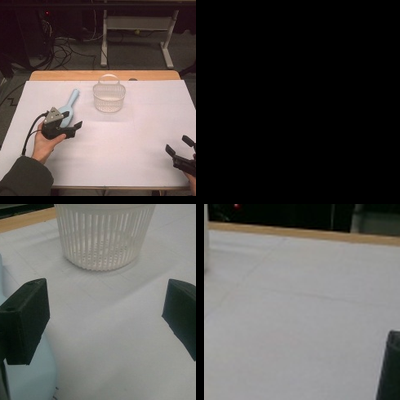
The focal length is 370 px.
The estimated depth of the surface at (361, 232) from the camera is 1.8 m.
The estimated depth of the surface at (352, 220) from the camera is 1.8 m.
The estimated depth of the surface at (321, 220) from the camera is 1.8 m.
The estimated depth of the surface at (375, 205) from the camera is 1.7 m.
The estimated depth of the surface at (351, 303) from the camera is 0.3 m.
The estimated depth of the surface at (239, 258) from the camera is 0.4 m.
